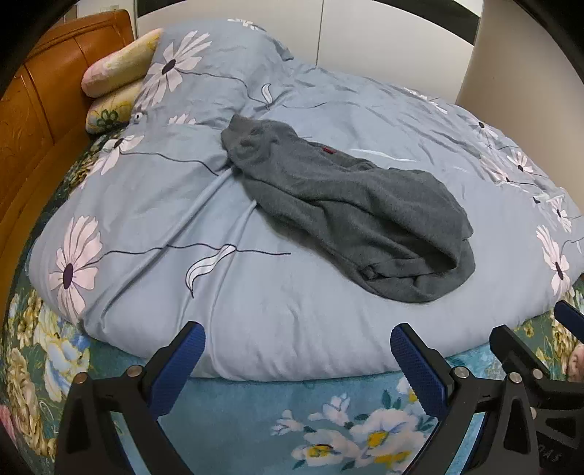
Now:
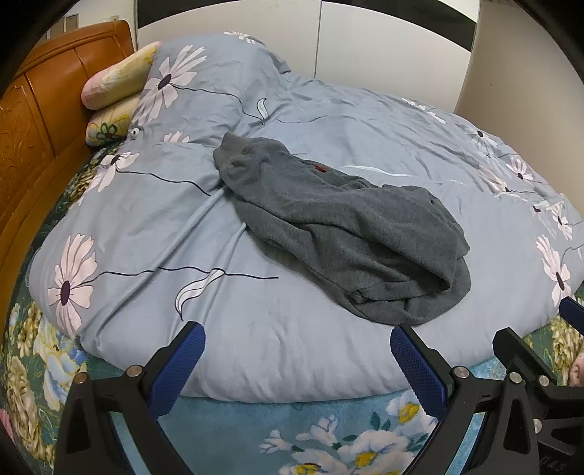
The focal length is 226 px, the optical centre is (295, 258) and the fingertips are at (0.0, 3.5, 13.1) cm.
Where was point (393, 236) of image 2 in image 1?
[403, 213]
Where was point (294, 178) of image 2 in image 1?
[302, 158]
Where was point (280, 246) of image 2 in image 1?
[293, 221]
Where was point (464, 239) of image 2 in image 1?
[468, 222]
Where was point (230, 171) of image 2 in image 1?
[239, 151]
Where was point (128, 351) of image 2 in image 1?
[135, 333]
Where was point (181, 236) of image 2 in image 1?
[190, 213]
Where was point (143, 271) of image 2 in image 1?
[152, 248]
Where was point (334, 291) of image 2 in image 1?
[346, 267]
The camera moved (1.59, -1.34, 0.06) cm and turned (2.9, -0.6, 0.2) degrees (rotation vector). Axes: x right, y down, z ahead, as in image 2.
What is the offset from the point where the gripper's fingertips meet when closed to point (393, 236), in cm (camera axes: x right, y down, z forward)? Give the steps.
In image 1: (403, 213)
Lens distortion: too large to triangulate
Estimated depth ≈ 21.2 cm
Right of the camera ≈ 9.8 cm
Down from the camera ≈ -2.2 cm
Offset = (right, down, depth) − fingertips = (9.8, -2.2, 21.2) − (0.0, 3.5, 13.1) = (9.8, -5.7, 8.1) cm
Between the fingers? no
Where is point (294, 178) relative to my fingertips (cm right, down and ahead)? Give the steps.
In image 1: (302, 158)
Lens distortion: too large to triangulate
Estimated depth ≈ 31.4 cm
Right of the camera ≈ -0.3 cm
Down from the camera ≈ -11.6 cm
Offset = (right, down, depth) − fingertips = (-0.3, -11.6, 31.4) − (0.0, 3.5, 13.1) = (-0.3, -15.1, 18.3) cm
Between the fingers? no
